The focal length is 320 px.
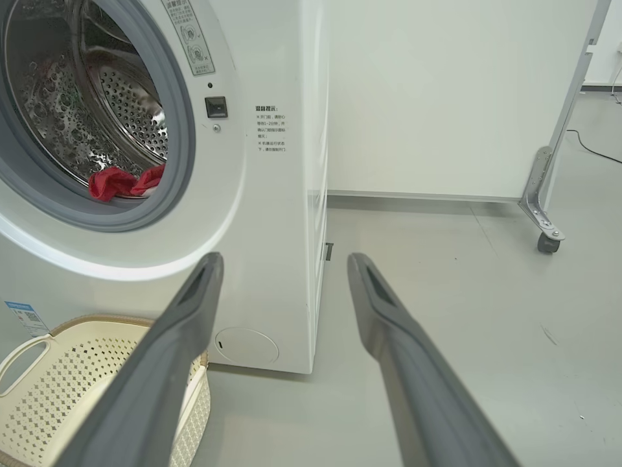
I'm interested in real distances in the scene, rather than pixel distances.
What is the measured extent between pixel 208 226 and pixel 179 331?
34.8cm

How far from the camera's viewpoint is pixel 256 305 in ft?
1.48

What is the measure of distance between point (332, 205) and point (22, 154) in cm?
85.4

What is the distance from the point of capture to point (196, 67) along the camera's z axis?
0.31 meters

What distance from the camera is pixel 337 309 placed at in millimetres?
706

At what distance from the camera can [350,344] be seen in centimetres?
62.3

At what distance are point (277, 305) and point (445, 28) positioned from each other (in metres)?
0.73

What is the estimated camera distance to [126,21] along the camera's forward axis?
11.41 inches

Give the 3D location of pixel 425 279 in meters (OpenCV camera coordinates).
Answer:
(0.269, 0.111, 0.785)

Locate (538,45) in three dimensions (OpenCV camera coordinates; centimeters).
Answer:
(49.8, -41.4, 76.9)

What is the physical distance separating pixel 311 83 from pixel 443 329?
541mm

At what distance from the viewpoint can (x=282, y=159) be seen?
0.34 meters

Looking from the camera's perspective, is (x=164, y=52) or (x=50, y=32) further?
(x=50, y=32)

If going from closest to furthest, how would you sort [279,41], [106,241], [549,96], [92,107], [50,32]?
[279,41]
[106,241]
[50,32]
[92,107]
[549,96]

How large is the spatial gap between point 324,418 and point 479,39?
0.85 m

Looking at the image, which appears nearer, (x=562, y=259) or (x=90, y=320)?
(x=90, y=320)

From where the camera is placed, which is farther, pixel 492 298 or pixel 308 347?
pixel 492 298

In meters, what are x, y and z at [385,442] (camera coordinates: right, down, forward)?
(0.112, 0.313, 0.466)

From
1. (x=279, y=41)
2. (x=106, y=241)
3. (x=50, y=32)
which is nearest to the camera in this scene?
(x=279, y=41)

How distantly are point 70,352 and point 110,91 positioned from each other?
554 mm

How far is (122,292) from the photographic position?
455 millimetres

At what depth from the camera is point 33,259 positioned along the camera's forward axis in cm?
43.8

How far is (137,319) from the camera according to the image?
1.556ft
